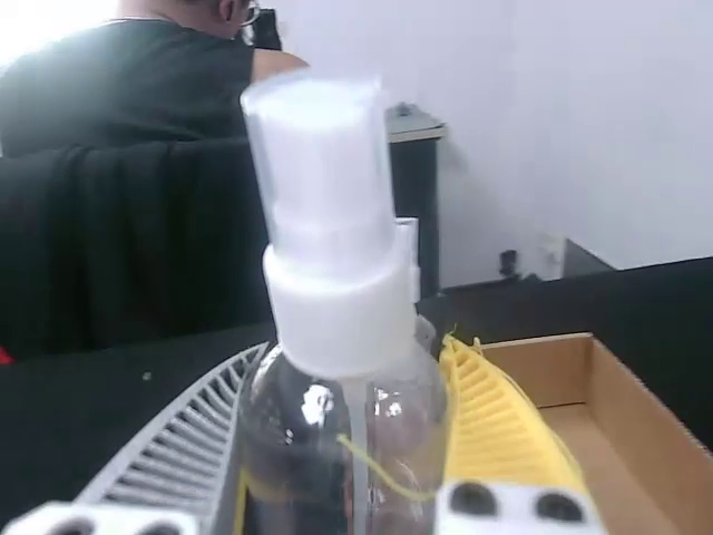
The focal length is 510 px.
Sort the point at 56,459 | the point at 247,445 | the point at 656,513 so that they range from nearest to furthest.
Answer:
the point at 247,445, the point at 656,513, the point at 56,459

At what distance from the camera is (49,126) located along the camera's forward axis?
0.533 m

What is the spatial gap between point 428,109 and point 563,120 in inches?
18.57

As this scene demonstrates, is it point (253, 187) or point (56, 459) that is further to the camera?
point (253, 187)

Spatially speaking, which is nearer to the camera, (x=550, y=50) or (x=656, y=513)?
(x=656, y=513)

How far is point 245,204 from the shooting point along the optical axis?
1.746 feet

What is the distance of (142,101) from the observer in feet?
1.828

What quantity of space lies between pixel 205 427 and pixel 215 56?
1.932 feet

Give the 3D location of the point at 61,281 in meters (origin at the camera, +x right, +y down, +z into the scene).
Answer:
(-0.269, 0.019, 0.490)

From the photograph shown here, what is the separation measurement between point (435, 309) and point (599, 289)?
0.150 metres

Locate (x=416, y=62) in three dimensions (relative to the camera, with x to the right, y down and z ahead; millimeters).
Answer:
(242, -646, 1657)

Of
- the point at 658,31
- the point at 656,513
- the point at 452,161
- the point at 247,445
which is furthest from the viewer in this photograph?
the point at 452,161

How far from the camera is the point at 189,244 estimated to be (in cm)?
52.1

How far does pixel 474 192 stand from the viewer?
172.7 centimetres

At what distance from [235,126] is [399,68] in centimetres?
123.5

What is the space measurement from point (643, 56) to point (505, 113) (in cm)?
60.8

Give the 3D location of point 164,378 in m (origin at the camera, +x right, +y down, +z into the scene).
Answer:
(-0.141, 0.093, 0.403)

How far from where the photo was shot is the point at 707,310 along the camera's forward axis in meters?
0.413

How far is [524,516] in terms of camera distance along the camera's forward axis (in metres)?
0.072

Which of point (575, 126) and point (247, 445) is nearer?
point (247, 445)

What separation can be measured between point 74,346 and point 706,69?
103.3cm

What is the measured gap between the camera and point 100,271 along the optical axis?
495 mm

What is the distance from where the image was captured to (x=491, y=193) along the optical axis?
170.4 centimetres
